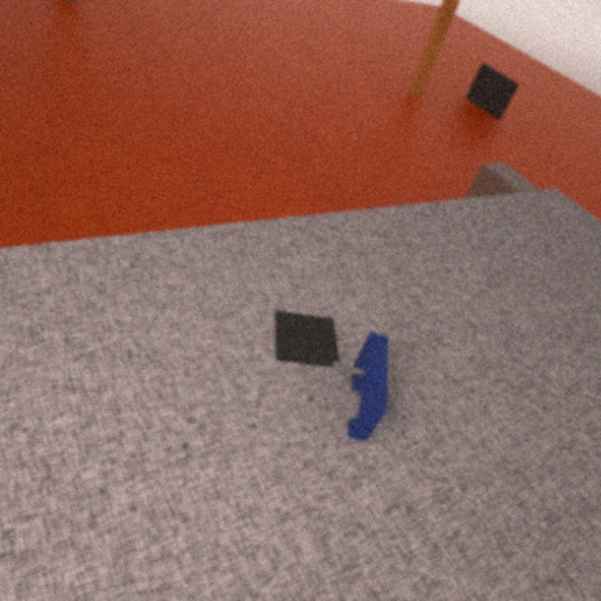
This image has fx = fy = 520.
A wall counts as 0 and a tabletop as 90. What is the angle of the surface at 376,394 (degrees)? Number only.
90
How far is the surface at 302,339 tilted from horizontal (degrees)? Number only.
0
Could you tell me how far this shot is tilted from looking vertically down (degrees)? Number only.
49
